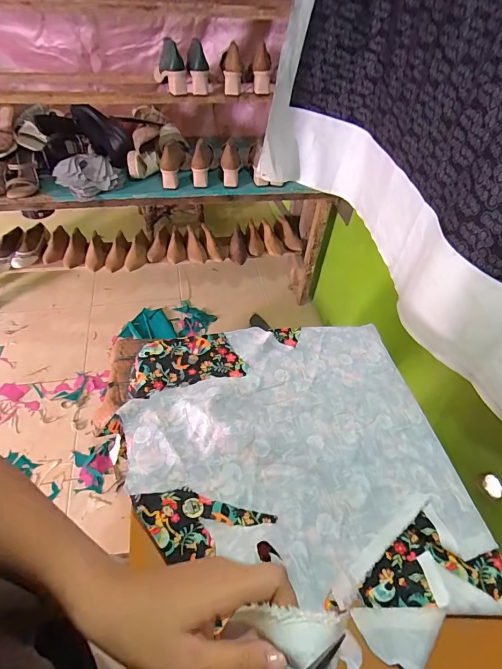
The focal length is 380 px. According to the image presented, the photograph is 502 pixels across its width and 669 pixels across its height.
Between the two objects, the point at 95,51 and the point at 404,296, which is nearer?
the point at 404,296

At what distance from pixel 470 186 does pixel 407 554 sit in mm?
630

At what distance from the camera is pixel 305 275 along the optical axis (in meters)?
1.664

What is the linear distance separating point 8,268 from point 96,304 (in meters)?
0.347

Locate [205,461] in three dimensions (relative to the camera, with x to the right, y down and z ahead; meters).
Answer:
(-0.069, 0.190, 0.567)

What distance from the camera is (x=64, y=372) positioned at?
4.794ft

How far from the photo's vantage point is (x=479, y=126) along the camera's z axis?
69.6 centimetres

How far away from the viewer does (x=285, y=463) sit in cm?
56.5

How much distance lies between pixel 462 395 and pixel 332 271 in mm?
821

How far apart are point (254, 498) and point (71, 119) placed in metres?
1.349

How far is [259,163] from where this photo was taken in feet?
3.971

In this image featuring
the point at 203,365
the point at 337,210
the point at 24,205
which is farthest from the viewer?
the point at 337,210

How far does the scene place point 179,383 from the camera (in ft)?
2.114

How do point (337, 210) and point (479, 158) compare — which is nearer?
point (479, 158)

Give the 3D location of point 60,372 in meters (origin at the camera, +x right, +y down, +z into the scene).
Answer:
(-0.734, 0.146, 1.460)

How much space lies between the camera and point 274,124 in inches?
43.76

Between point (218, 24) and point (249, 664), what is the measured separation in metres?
1.505

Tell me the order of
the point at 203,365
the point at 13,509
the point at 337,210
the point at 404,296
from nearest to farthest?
the point at 13,509 < the point at 203,365 < the point at 404,296 < the point at 337,210

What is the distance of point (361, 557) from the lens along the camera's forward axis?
50.4 centimetres

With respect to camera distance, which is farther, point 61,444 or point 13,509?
point 61,444

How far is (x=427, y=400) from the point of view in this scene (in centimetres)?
99.1

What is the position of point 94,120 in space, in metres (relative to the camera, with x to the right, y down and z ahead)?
(-0.515, -0.704, 1.249)

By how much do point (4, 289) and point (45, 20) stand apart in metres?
1.048
